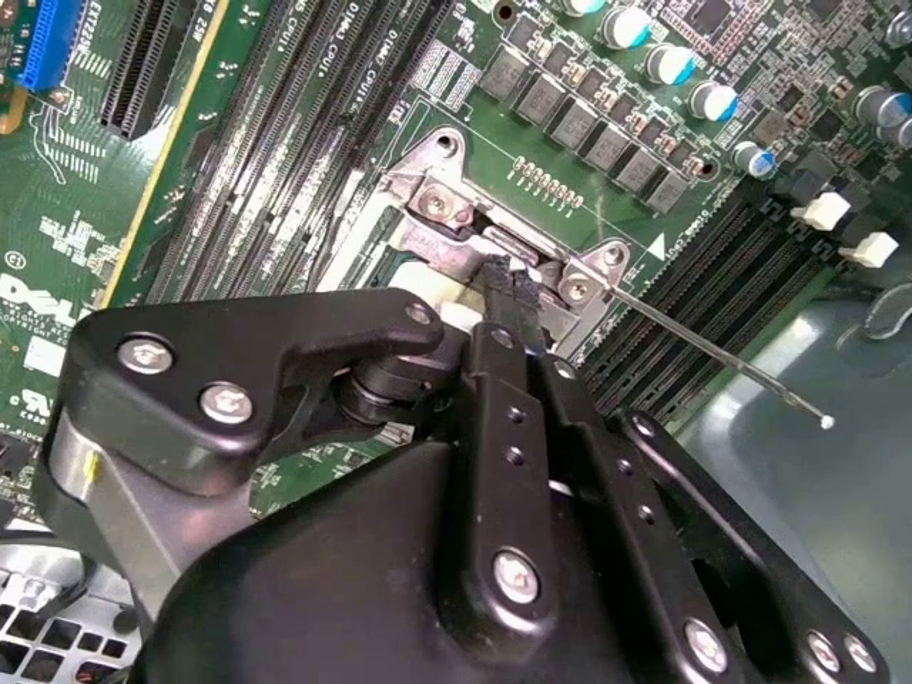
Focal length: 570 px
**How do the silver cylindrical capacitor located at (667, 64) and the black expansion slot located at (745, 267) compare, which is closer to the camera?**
silver cylindrical capacitor

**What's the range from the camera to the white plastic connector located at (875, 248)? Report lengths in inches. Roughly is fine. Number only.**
6

